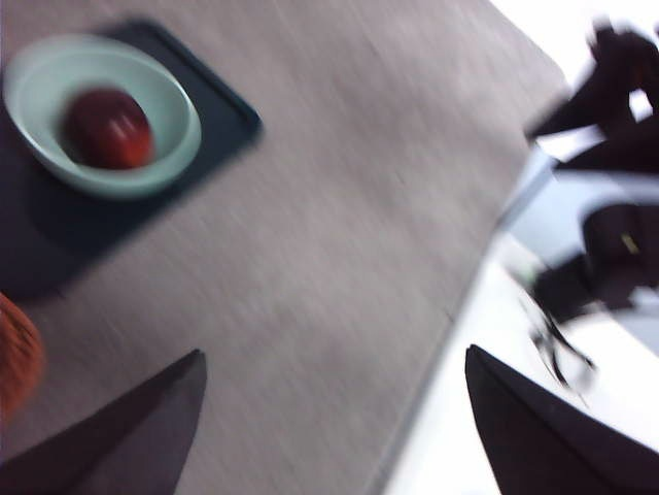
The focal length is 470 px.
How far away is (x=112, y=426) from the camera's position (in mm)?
84

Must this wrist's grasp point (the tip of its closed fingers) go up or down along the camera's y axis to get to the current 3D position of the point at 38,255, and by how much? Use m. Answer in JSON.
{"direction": "up", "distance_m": 0.025}

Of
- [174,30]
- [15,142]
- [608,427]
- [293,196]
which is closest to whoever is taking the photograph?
[608,427]

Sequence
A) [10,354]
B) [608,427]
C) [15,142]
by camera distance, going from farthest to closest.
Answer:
[15,142] → [10,354] → [608,427]

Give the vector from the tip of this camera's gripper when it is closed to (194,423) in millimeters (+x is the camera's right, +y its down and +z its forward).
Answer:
(-36, 13, -9)

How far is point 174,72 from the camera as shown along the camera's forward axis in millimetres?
452

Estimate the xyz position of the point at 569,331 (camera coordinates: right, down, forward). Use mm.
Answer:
(259, 93, 522)

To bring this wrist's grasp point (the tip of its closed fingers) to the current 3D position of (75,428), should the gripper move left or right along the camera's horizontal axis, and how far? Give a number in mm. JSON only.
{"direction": "left", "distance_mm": 48}

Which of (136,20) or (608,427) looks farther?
(136,20)

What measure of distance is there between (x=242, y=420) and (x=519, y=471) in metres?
0.27

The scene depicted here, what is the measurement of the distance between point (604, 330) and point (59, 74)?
603mm

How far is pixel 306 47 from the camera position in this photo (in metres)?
0.56

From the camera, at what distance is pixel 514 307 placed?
0.50m

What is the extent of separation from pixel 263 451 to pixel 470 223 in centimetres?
33.9

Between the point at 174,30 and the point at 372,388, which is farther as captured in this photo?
the point at 174,30

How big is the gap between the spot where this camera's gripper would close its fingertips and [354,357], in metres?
0.28

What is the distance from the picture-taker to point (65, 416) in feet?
0.96

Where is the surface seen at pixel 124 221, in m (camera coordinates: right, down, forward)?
(-0.165, -0.021, 0.363)

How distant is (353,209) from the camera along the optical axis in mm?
472

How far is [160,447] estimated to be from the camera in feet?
0.32

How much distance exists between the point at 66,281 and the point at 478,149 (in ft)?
1.63

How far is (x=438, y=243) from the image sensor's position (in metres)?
0.50

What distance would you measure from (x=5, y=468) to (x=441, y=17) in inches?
31.60

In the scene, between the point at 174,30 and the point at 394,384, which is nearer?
the point at 394,384

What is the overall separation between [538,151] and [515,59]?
20.1 centimetres

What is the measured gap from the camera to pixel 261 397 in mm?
347

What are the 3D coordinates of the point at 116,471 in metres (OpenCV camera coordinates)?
(-0.039, 0.039, 0.082)
